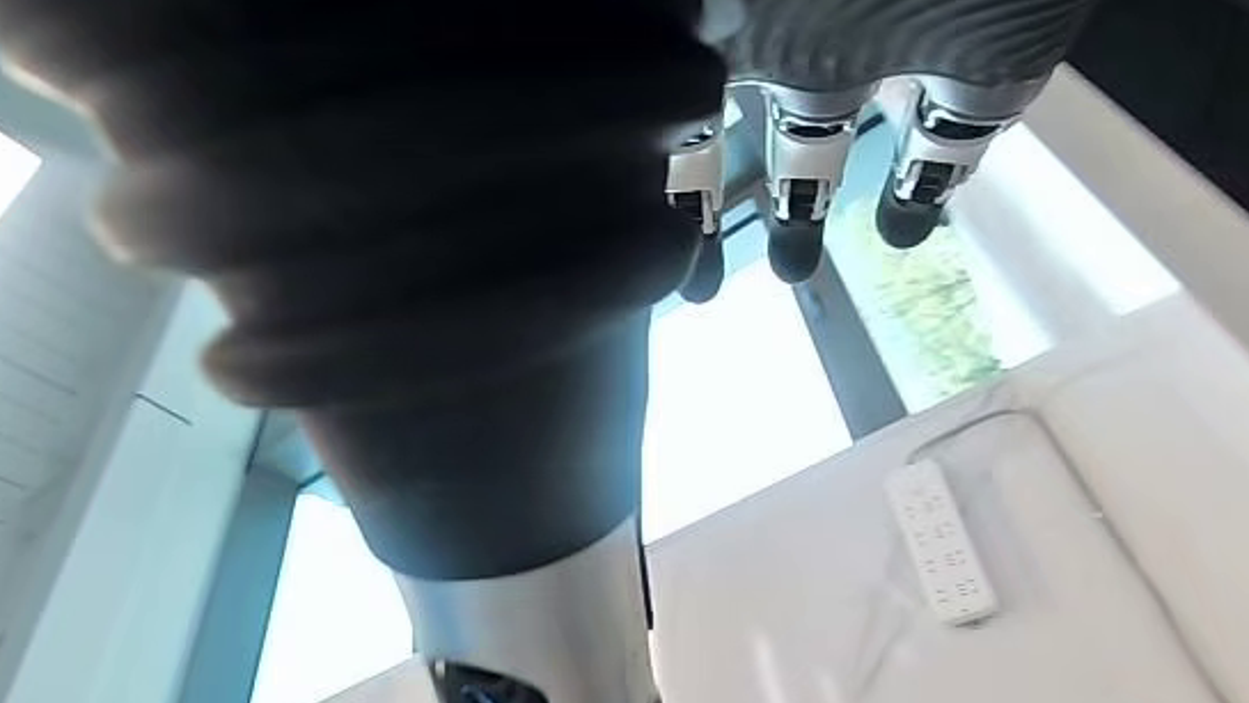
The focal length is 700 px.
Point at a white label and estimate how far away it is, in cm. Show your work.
Pixel: (954, 582)
Edge pixels: (905, 468), (972, 621)
Span in the image = √((972 - 905)² + (621 - 468)²) = 167 px
Actual span ≈ 21.7 cm
Depth = focal length · actual span / span in the image = 700 · 21.7 / 167 = 91.0 cm
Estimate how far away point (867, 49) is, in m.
0.078
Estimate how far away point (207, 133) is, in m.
0.050
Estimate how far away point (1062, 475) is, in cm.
84.0
